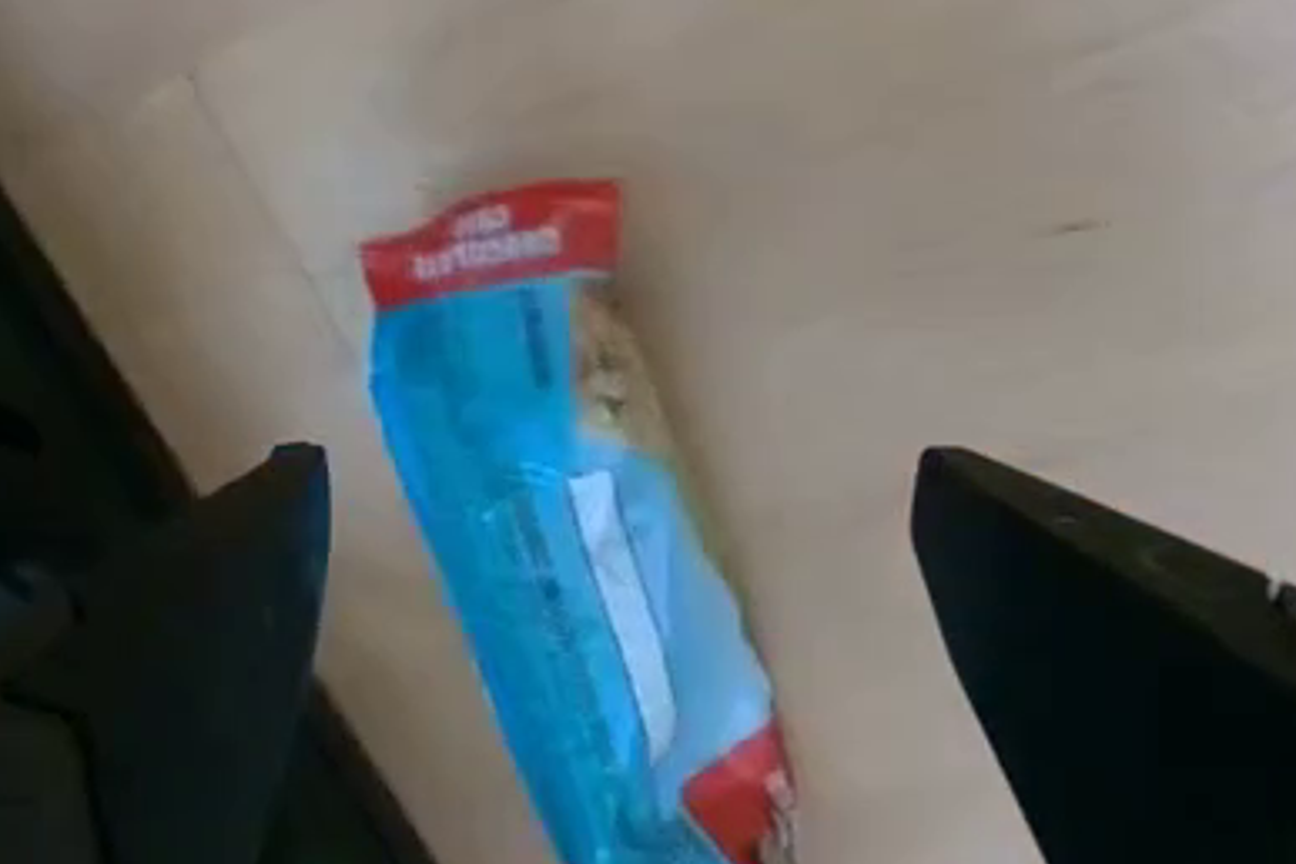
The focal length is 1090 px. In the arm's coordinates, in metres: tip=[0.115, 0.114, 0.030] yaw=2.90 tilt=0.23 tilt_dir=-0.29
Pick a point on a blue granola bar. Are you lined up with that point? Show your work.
Blue granola bar: pixel (567, 547)
Going straight down, the gripper lands at: (652, 397)
Error right in the image: about -0.008 m
Error up in the image: about -0.016 m
Image right, in the arm's axes = (cos(yaw), sin(yaw)) = (cos(2.90), sin(2.90)) = (-0.971, 0.239)
Image up, in the arm's axes = (-sin(yaw), cos(yaw)) = (-0.239, -0.971)
Move = error right * image right + error up * image up = -0.008 * (-0.971, 0.239) + (-0.016) * (-0.239, -0.971) = (0.012, 0.014) m
Target = tip + move = (0.115, 0.114) + (0.012, 0.014) = (0.127, 0.128) m
Distance to move = sqrt(0.012^2 + 0.014^2) = 0.018 m
Lined up (within 0.02 m)? 0.018 < 0.02, so yes
